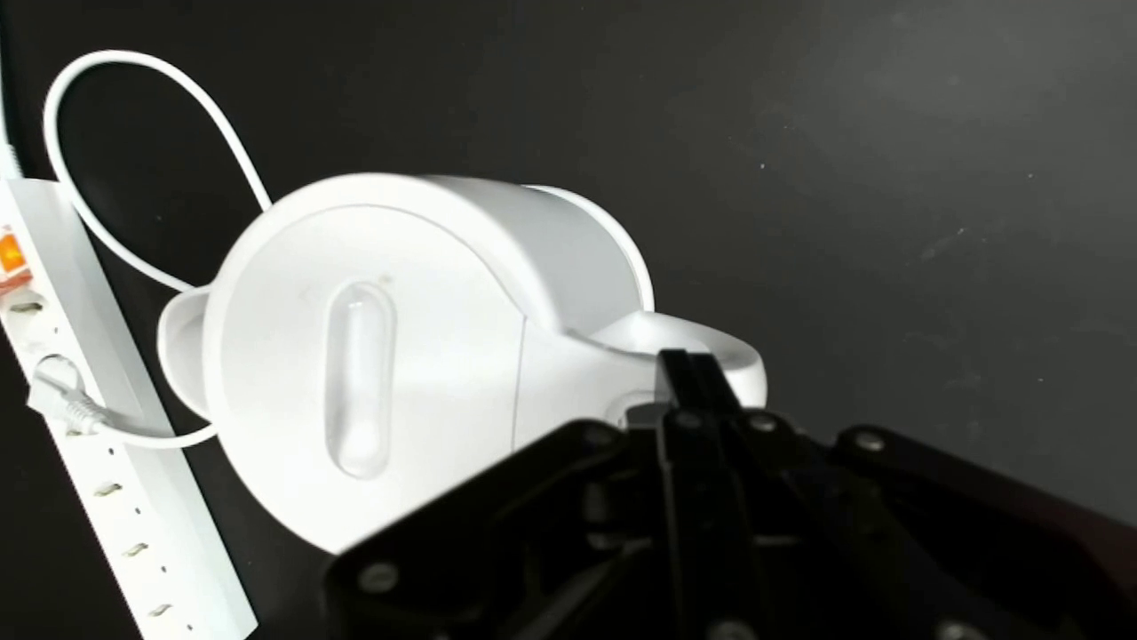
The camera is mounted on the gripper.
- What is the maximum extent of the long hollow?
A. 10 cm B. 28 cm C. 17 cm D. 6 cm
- D
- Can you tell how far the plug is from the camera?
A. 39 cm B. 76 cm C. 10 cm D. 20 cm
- A
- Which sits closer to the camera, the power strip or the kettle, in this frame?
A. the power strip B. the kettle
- B
